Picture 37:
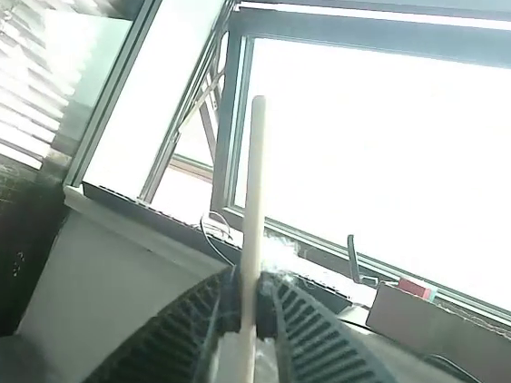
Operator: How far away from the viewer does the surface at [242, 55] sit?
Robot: 0.798 m
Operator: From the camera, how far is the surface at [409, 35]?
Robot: 0.641 m
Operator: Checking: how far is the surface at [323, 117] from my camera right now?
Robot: 0.787 m
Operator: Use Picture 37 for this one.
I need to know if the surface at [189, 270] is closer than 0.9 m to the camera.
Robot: yep
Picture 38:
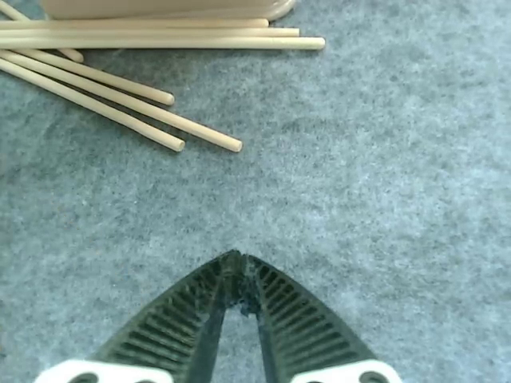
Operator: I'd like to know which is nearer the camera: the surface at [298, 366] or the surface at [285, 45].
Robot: the surface at [298, 366]
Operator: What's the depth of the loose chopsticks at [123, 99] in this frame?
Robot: 0.179 m
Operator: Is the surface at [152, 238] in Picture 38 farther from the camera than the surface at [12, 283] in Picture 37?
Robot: nope
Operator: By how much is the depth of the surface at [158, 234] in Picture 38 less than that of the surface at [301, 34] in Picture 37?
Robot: 0.575 m
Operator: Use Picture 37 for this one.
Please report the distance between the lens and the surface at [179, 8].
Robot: 0.682 m
